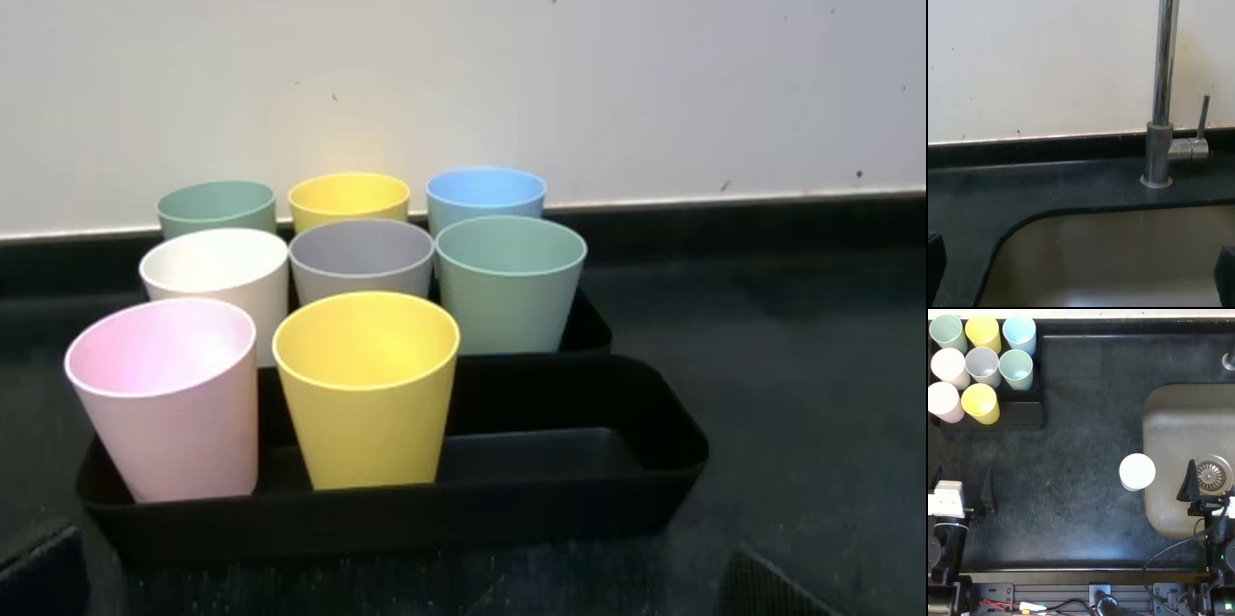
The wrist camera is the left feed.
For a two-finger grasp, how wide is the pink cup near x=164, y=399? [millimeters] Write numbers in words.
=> sixty-seven millimetres
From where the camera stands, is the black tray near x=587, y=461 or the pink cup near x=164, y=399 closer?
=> the pink cup
